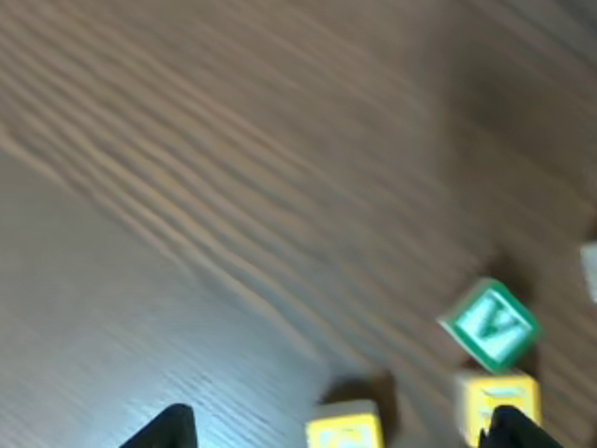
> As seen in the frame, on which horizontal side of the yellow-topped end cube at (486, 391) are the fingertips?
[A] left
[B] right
[A]
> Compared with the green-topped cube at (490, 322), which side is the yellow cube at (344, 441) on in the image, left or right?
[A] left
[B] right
[A]
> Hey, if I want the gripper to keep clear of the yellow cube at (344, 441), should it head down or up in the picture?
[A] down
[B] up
[B]
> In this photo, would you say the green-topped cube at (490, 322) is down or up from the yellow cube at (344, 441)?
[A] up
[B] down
[A]
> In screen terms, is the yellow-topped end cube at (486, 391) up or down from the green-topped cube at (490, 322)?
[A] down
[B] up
[A]
